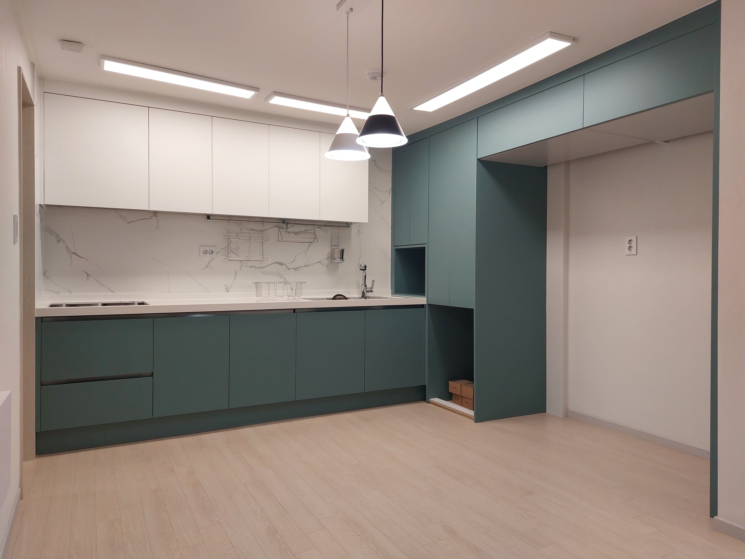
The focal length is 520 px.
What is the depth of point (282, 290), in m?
3.935
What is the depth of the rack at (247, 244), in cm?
408.9
